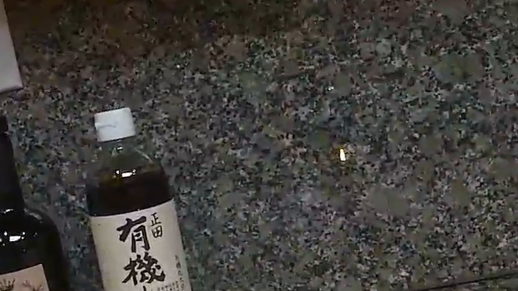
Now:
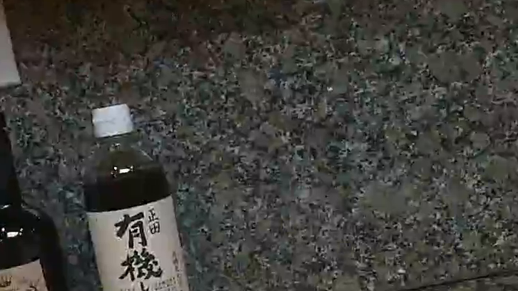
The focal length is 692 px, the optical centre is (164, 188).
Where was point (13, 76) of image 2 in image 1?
[15, 80]
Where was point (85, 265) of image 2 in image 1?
[88, 268]
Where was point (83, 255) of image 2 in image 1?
[85, 259]
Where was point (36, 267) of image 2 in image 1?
[38, 271]
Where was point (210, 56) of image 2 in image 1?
[212, 59]
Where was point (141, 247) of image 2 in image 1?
[144, 251]
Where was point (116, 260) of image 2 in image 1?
[119, 264]
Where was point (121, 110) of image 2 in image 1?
[123, 114]
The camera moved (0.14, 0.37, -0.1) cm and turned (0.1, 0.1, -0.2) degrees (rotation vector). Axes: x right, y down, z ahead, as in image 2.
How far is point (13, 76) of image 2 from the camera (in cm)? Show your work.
In image 1: (15, 80)
Lens distortion: small
Without the rotation = (15, 80) rotated by (-0.1, -0.1, 0.2) degrees = (14, 81)
Parallax in y = 81 - 76 = 5 px, too small to triangulate
Estimated depth ~ 60.0 cm
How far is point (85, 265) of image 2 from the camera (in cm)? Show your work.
In image 1: (88, 268)
Lens distortion: small
Without the rotation = (88, 268) rotated by (-0.1, -0.1, 0.2) degrees = (86, 269)
Parallax in y = 269 - 265 = 4 px, too small to triangulate
Estimated depth ~ 62.2 cm
